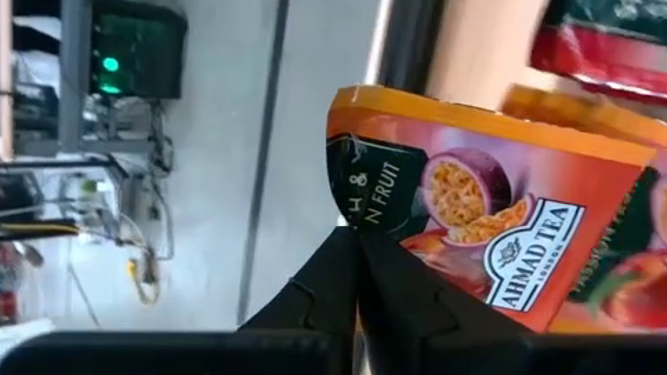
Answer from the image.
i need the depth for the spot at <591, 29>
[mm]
Maybe 114 mm.
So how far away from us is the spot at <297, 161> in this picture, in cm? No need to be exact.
Depth: 172 cm.
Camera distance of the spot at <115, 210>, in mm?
I'd say 2967 mm.
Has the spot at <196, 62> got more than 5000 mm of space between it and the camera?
No
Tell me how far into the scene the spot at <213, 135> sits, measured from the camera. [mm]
About 2205 mm from the camera.
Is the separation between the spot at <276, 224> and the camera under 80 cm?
No
